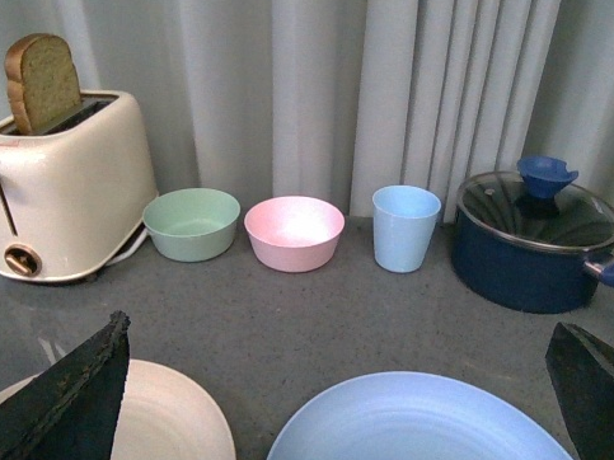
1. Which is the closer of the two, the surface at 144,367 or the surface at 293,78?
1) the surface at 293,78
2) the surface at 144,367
2
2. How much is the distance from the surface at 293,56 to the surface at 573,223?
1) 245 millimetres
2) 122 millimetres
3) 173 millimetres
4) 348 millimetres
4
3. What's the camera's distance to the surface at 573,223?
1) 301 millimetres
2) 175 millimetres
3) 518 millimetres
3
